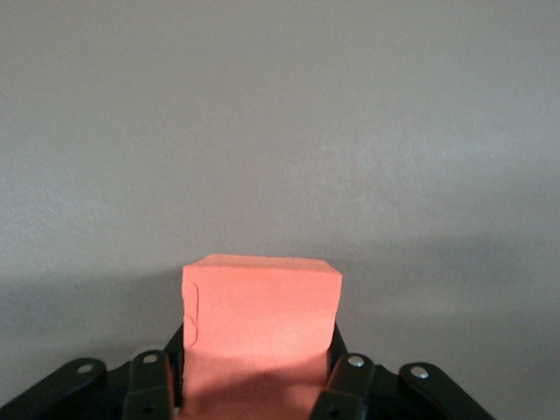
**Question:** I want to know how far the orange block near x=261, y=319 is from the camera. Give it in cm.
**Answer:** about 12.7 cm

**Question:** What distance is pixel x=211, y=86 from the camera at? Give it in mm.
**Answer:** about 197 mm

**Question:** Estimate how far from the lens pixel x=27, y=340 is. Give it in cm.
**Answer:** about 17.8 cm

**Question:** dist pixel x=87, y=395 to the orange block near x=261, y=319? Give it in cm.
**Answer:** about 5.9 cm

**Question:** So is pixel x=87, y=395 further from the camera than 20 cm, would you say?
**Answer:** no

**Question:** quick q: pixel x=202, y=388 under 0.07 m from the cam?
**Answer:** no

